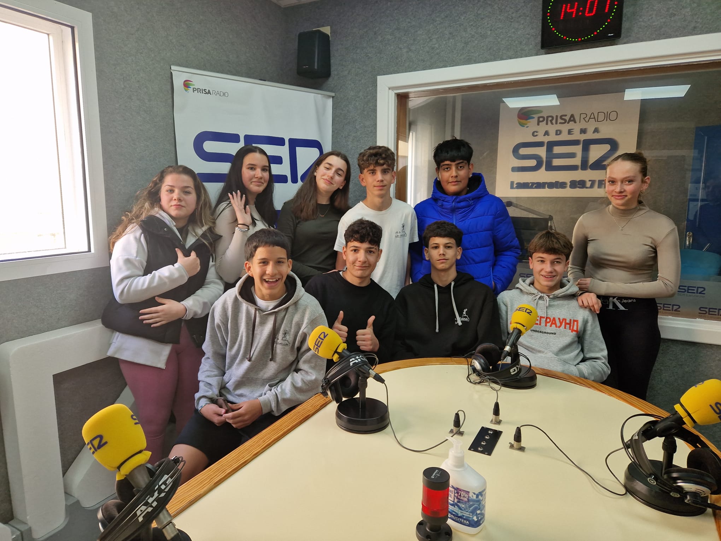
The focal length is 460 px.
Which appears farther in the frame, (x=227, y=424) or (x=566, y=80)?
(x=566, y=80)

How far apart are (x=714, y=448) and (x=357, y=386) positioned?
851mm

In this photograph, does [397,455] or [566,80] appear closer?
[397,455]

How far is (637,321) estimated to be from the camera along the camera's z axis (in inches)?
83.3

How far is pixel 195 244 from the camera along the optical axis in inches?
82.8

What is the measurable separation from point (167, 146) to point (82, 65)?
472 mm

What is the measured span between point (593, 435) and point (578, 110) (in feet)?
6.55

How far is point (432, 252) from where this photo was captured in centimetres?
206

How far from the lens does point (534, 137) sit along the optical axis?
8.70ft

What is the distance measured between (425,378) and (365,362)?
16.6 inches

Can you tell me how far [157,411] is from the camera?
2.03 m

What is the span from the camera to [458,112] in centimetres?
279

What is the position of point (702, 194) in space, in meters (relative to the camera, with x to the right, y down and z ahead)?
(1.72, -0.38, 2.33)

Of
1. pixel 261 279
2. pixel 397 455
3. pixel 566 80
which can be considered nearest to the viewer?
pixel 397 455

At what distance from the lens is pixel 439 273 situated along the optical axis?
2061 millimetres

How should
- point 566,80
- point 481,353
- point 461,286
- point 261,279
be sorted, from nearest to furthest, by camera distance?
1. point 481,353
2. point 261,279
3. point 461,286
4. point 566,80

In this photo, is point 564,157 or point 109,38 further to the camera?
point 564,157

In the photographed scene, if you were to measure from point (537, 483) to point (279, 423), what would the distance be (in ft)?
2.05

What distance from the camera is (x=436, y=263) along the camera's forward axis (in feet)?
6.70

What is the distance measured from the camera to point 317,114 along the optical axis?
2.87m

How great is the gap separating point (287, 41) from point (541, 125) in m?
1.74

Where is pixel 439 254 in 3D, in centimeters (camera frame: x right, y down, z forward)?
(35, -7, 203)

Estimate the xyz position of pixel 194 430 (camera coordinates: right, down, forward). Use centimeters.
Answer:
(-58, 56, 161)
